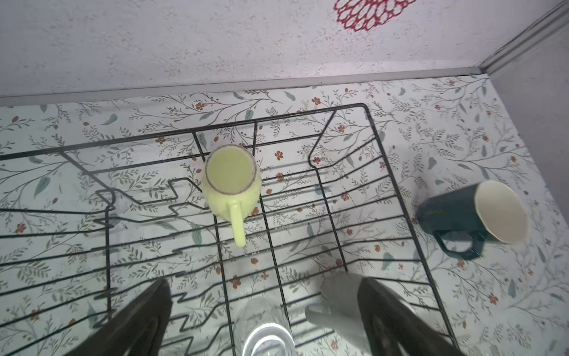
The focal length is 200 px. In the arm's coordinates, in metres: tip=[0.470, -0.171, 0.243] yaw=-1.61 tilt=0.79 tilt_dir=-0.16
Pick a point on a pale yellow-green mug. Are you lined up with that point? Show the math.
Pale yellow-green mug: at (232, 177)
Going straight down, the gripper lands at: (247, 259)
Error right in the picture ~ -0.024 m
Error up in the picture ~ 0.086 m
Picture right, in the arm's axes = (cos(yaw), sin(yaw)) = (cos(-1.61), sin(-1.61)) = (-0.039, -0.999)
Picture up, in the arm's axes = (-sin(yaw), cos(yaw)) = (0.999, -0.039)
Move = error right * picture right + error up * picture up = -0.024 * (-0.039, -0.999) + 0.086 * (0.999, -0.039) = (0.087, 0.021) m
Goal = tip + move = (0.470, -0.171) + (0.087, 0.021) = (0.557, -0.150) m
Length of the move = sqrt(0.087**2 + 0.021**2) = 0.089 m
Lined up (within 0.02 m)? 0.089 >= 0.02, so no
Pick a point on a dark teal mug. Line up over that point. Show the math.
Dark teal mug: at (481, 210)
Going straight down, the gripper lands at: (247, 259)
Error right in the picture ~ 0.321 m
Error up in the picture ~ 0.062 m
Picture right, in the arm's axes = (cos(yaw), sin(yaw)) = (cos(-1.61), sin(-1.61)) = (-0.039, -0.999)
Picture up, in the arm's axes = (-sin(yaw), cos(yaw)) = (0.999, -0.039)
Move = error right * picture right + error up * picture up = 0.321 * (-0.039, -0.999) + 0.062 * (0.999, -0.039) = (0.049, -0.323) m
Goal = tip + move = (0.470, -0.171) + (0.049, -0.323) = (0.519, -0.494) m
Length of the move = sqrt(0.049**2 + (-0.323)**2) = 0.327 m
Lined up before the move (within 0.02 m)? 0.327 >= 0.02, so no
